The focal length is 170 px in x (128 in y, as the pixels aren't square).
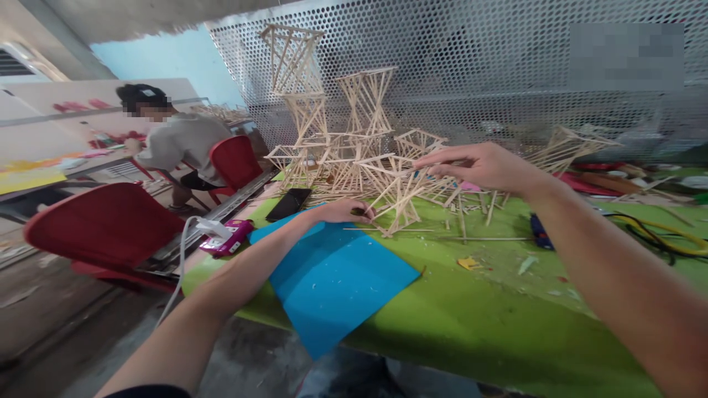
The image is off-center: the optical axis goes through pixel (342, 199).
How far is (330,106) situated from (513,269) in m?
0.672

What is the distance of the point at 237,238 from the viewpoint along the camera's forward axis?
0.371 meters

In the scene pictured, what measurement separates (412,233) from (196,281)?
43.1cm

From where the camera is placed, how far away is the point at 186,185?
4.740 ft

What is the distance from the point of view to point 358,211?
433 mm

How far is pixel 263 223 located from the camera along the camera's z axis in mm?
435

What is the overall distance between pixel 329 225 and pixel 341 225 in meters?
0.030

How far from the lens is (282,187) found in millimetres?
557

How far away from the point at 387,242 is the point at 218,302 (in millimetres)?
298

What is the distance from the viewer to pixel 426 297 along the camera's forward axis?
261 millimetres

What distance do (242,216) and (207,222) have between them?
0.139 metres

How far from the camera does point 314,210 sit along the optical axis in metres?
0.360

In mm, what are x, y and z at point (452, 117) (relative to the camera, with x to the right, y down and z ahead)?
(387, -382, 611)

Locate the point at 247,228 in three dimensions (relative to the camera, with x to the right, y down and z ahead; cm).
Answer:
(-21.6, 8.9, 39.8)

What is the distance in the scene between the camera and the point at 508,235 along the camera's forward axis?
352 mm

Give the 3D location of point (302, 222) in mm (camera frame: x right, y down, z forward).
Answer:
(-78, 60, 344)

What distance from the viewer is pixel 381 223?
41.0cm

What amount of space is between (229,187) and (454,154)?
1488 millimetres
